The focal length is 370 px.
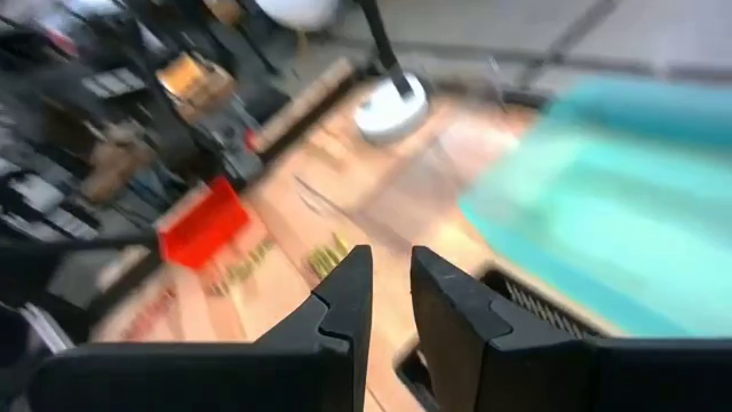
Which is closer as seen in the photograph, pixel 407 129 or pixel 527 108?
pixel 527 108

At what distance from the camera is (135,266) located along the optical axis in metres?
0.582

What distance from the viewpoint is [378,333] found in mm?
323

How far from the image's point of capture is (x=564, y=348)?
4.4 cm

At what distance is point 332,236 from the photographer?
42.0 centimetres

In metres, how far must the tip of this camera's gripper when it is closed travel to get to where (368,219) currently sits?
0.302

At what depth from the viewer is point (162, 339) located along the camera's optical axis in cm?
44.8

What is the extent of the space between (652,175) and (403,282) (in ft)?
0.722

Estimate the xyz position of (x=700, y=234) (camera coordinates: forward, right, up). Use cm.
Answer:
(25.3, 23.2, -2.2)

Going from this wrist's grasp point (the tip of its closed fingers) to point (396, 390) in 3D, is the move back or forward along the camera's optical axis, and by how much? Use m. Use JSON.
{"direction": "forward", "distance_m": 0.178}

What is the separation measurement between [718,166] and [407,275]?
0.825 feet

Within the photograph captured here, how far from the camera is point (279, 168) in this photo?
559 mm

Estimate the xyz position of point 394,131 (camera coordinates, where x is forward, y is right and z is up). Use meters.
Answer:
(0.479, 0.039, 0.091)

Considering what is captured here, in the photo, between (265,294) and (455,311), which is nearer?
(455,311)

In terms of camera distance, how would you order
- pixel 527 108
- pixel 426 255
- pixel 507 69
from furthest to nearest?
pixel 507 69 → pixel 527 108 → pixel 426 255

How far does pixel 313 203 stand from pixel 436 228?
174 mm

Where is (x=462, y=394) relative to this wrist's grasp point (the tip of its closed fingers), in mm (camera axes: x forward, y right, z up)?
(-38, 8, -18)

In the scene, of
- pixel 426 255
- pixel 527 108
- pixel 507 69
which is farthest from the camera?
pixel 507 69

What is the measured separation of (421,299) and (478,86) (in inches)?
16.56

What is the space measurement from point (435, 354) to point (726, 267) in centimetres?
26.4

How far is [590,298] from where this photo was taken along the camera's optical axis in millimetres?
262

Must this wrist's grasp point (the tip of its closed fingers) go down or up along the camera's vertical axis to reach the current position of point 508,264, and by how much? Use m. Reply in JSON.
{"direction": "down", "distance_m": 0.033}

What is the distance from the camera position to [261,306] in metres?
0.407

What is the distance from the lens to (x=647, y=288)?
24.7 cm

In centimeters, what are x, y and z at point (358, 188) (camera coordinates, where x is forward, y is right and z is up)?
(44.8, -0.6, 1.7)

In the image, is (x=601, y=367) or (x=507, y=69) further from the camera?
(x=507, y=69)

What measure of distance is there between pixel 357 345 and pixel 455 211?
0.316 meters
